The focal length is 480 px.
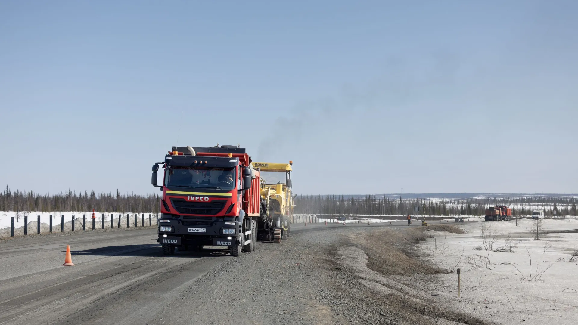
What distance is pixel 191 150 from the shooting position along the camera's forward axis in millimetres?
18234

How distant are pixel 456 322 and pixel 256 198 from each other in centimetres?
1274

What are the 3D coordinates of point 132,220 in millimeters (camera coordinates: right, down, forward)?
(-15715, 5834, 48594)

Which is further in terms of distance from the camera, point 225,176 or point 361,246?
point 361,246

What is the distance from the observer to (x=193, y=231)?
55.2 ft

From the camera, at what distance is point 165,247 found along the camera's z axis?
1773cm

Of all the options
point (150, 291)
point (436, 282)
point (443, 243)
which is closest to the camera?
point (150, 291)

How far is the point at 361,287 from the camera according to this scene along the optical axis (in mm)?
12961

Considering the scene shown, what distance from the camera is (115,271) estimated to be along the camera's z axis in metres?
13.2

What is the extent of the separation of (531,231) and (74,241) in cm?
5346

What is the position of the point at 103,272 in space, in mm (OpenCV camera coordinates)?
(-4972, 2948, 12930)

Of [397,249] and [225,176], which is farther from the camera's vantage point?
[397,249]

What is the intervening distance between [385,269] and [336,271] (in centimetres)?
307

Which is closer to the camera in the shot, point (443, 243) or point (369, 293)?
point (369, 293)

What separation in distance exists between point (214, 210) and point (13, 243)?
12283 millimetres

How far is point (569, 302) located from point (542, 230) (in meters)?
52.9

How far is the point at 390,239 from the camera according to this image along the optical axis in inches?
1578

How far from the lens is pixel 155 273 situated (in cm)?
1289

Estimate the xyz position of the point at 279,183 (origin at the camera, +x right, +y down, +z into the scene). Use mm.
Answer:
(-544, 1200, 27672)

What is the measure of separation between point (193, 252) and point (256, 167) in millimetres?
9811

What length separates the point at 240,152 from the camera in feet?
62.1

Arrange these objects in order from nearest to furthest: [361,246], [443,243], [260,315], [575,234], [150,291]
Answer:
[260,315], [150,291], [361,246], [443,243], [575,234]

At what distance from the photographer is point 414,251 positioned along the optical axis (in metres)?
29.9
